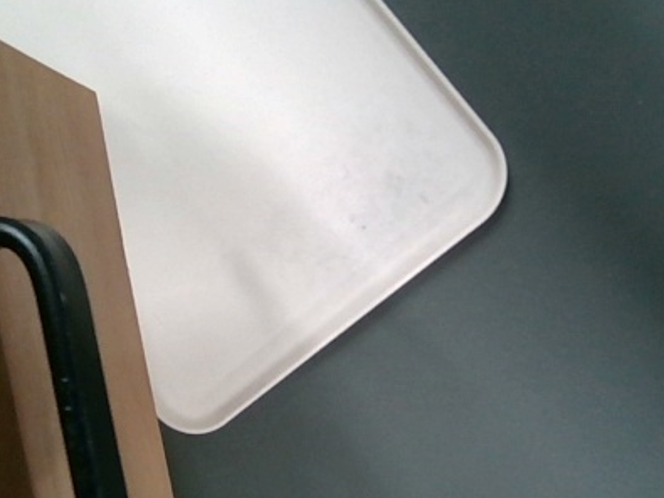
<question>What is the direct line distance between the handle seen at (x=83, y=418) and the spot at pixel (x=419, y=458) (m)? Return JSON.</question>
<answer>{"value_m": 0.29}</answer>
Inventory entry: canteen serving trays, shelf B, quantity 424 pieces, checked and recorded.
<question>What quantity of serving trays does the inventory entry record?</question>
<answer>424 pieces</answer>
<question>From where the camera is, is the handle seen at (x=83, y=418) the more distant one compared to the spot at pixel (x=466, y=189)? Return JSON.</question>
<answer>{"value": false}</answer>
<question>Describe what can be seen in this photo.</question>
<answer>A pale tray with rounded corners and a raised rim lies on a dark surface, running out of view at the top. On the left is a wooden-looking panel with a curved black bar in front of it. The tray has a few faint marks but nothing is sitting on the part in view.</answer>
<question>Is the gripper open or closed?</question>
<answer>It isn't possible to tell, because no gripper fingers can be clearly made out in the photo.</answer>
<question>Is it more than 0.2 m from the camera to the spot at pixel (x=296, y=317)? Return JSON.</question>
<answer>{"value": true}</answer>
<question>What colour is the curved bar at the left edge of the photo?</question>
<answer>Black</answer>
